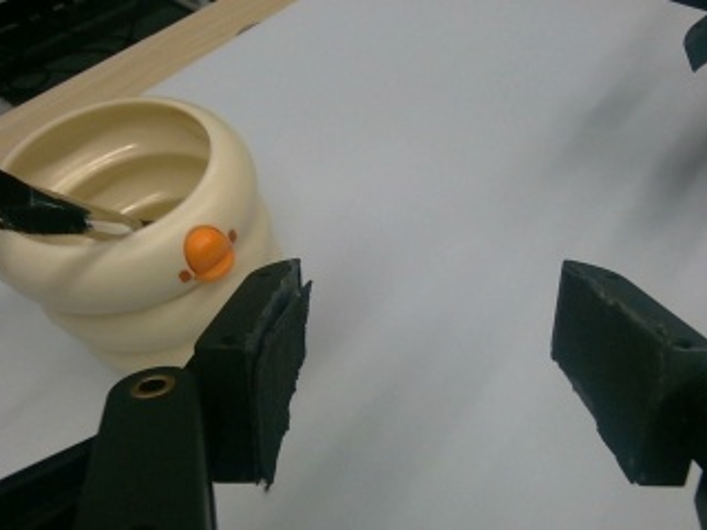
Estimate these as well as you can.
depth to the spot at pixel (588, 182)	0.303m.
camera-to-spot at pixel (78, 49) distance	1.573m.
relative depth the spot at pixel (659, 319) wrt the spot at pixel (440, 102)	-0.282m.
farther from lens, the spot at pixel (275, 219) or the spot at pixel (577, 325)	The spot at pixel (275, 219).
